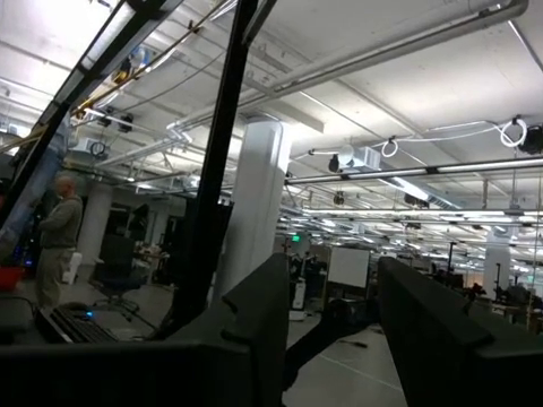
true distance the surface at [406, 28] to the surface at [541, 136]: 1.95 meters
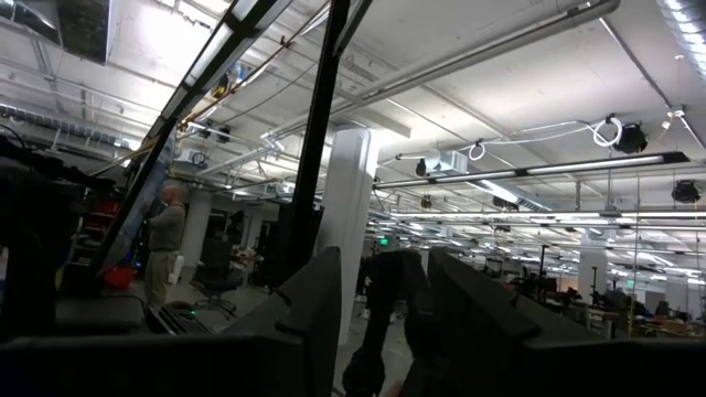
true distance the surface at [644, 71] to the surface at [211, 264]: 4.56 meters
